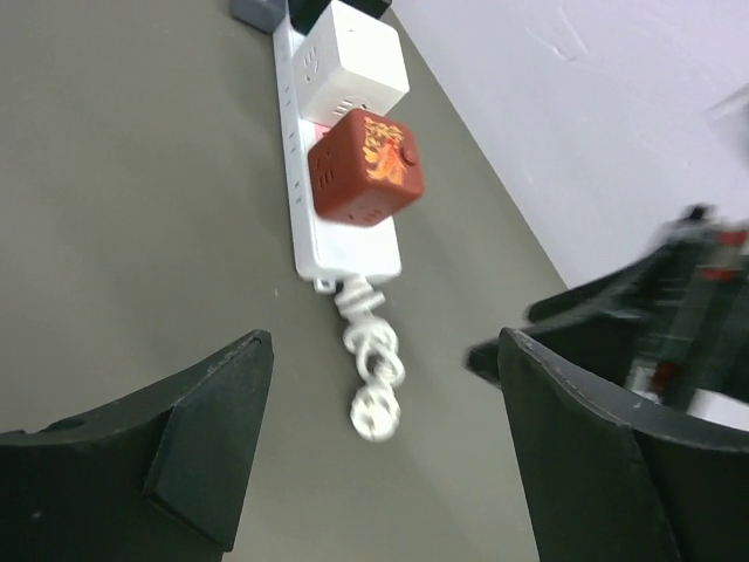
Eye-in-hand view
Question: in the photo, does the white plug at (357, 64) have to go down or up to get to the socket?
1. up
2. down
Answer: 2

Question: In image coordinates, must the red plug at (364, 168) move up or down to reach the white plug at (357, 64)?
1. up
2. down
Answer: 1

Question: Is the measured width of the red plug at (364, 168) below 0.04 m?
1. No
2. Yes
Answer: 1

